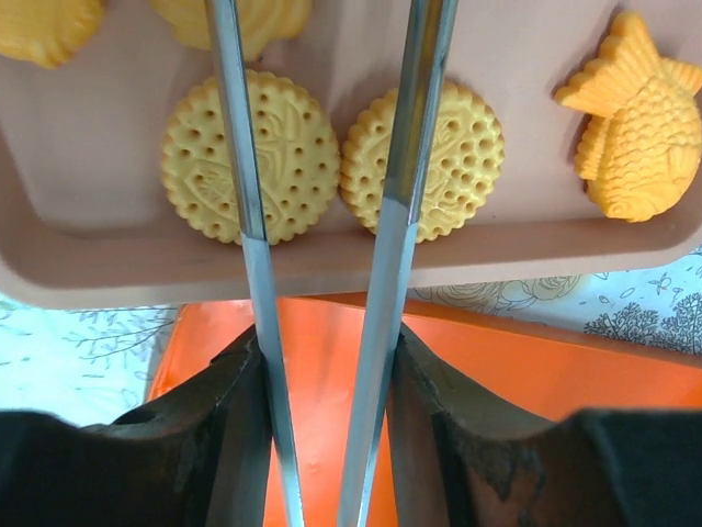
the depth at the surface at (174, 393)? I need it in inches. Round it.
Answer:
about 3 in
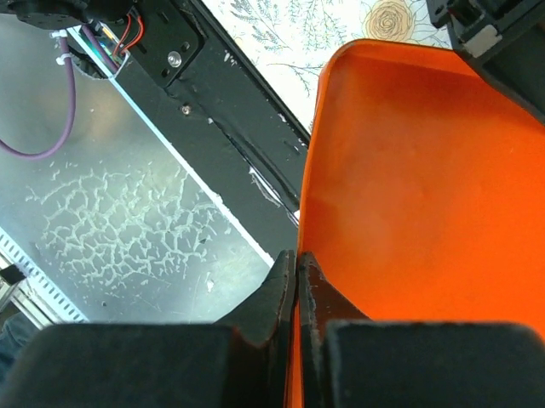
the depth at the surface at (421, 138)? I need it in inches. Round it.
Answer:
about 6 in
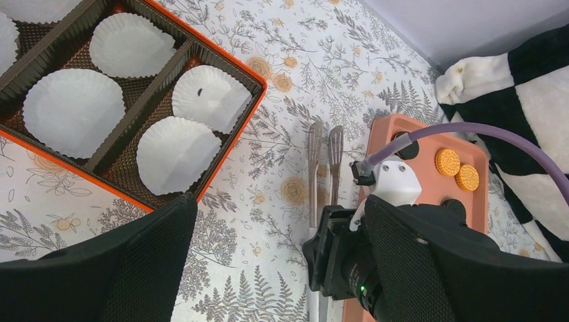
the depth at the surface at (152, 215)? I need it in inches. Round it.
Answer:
about 4 in
